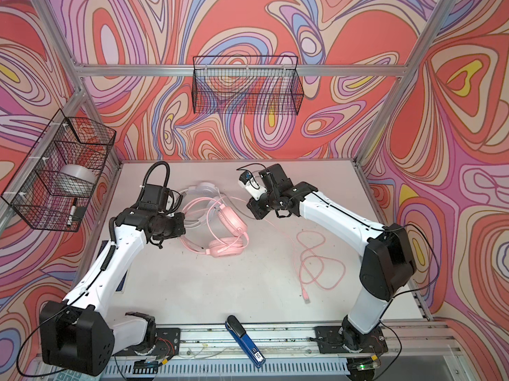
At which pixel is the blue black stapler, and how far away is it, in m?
(253, 351), 0.693 m
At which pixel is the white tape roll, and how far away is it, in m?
(70, 179), 0.709 m
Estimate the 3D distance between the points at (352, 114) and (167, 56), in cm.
80.8
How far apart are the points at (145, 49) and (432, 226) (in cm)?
114.3
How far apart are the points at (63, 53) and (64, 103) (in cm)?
16.0
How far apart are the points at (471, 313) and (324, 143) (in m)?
0.790
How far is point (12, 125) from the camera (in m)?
0.665
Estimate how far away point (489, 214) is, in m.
0.659
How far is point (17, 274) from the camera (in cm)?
67.3
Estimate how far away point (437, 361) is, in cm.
72.5
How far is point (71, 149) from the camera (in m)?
0.779
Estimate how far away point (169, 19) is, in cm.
83.0
